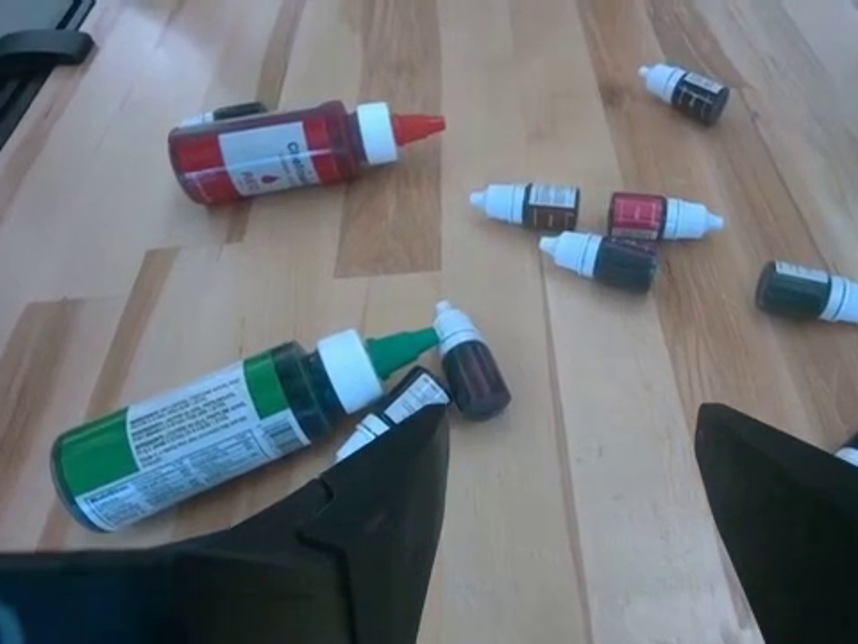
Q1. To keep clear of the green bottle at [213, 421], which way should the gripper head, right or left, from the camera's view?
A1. right

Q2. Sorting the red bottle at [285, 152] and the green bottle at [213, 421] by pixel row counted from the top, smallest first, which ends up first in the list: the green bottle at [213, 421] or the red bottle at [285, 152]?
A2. the red bottle

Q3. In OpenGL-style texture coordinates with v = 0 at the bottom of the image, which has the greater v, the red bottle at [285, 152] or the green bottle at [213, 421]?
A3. the red bottle

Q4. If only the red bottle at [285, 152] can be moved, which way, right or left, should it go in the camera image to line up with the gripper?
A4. right

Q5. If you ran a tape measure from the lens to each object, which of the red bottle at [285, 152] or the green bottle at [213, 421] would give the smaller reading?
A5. the green bottle

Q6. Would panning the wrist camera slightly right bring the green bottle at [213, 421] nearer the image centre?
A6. no

